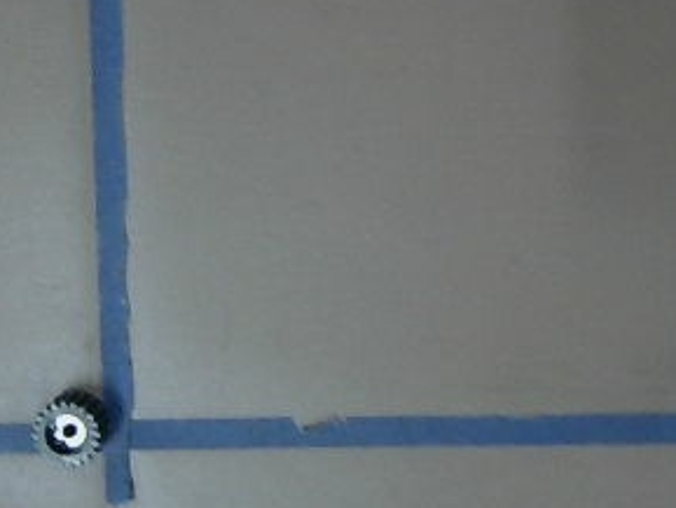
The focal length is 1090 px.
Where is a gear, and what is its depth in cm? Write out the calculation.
Position in the image: (71, 429)
Opposite edges: (40, 409), (105, 442)
Apparent size = √((105 − 40)² + (442 − 409)²) = 73 px
Actual size ≈ 2.3 cm
Distance from the camera = focal length × actual size ÷ apparent size = 1090 × 2.3 ÷ 73 = 34.3 cm
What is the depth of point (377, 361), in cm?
33.5
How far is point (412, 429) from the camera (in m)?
0.337
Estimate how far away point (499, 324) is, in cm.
33.2
